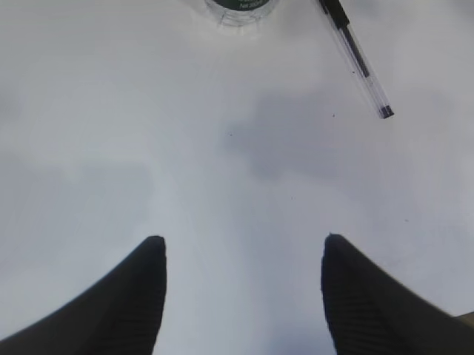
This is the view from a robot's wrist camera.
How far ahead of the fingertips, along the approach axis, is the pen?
7.5 inches.
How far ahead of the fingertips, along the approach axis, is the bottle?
7.6 inches.
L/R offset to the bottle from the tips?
Left: 0.3 inches.
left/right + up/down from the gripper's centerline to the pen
Right: 4.5 inches and up: 0.3 inches.
